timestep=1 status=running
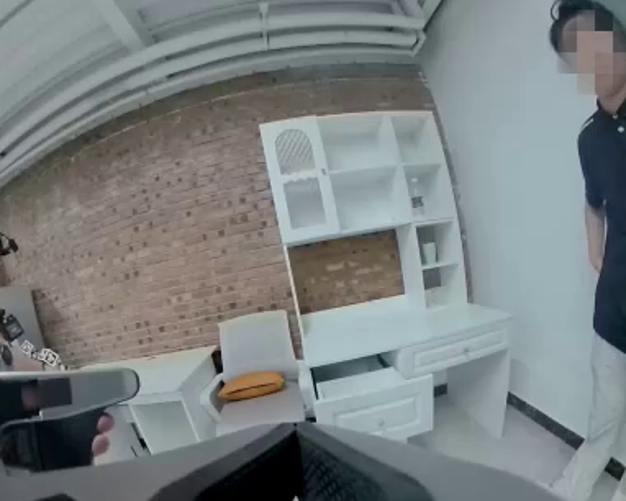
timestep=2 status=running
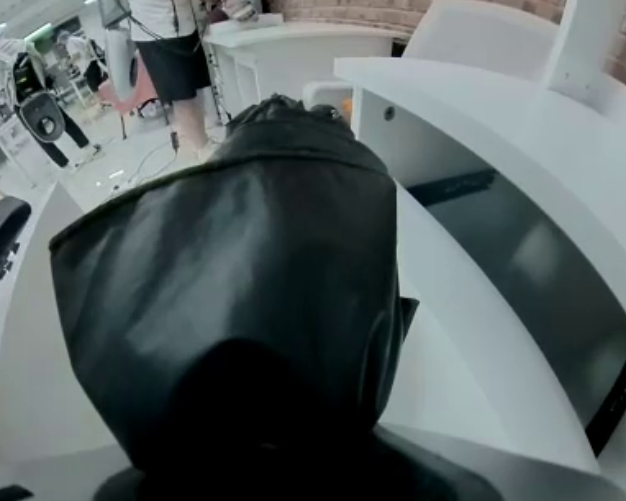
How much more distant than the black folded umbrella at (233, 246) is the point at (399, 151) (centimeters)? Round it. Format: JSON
{"result_cm": 21}
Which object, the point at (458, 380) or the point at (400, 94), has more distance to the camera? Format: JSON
{"result": "point at (458, 380)"}
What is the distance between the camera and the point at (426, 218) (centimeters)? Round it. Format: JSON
{"result_cm": 23}
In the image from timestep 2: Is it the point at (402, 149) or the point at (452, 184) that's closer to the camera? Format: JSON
{"result": "point at (402, 149)"}
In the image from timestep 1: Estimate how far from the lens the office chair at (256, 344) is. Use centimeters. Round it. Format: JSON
{"result_cm": 140}
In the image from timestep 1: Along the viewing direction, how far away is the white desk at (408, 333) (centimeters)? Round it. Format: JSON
{"result_cm": 103}
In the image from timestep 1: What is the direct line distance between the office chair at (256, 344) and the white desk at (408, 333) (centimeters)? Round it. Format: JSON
{"result_cm": 88}
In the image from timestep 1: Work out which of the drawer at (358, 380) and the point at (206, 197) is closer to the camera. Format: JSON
{"result": "drawer at (358, 380)"}
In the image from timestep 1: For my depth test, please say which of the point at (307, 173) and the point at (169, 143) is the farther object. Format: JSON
{"result": "point at (169, 143)"}
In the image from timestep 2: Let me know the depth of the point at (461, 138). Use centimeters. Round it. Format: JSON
{"result_cm": 12}
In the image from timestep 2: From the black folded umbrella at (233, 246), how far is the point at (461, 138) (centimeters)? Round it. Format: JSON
{"result_cm": 13}
